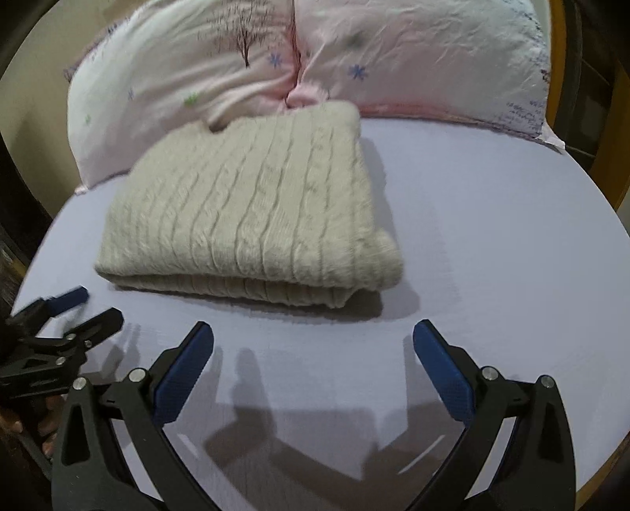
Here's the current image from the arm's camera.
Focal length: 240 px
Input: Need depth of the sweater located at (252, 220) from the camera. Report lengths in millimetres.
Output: Its depth is about 138 mm.
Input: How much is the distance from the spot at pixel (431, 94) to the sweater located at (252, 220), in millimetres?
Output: My estimate is 291 mm.
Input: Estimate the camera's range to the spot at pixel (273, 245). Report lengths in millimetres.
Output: It's roughly 125 mm from the lens.
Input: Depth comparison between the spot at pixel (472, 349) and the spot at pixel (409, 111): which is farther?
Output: The spot at pixel (409, 111) is further.
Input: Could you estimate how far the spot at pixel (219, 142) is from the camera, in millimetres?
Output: 210 mm, roughly.
